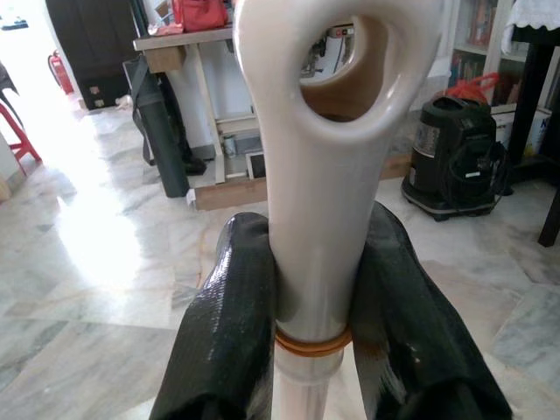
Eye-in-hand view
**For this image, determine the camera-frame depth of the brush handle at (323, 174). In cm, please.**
6.1 cm

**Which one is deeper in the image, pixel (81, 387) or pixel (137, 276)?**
pixel (137, 276)

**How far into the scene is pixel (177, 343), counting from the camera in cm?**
6.4 cm

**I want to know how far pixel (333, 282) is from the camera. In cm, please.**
7.6 cm

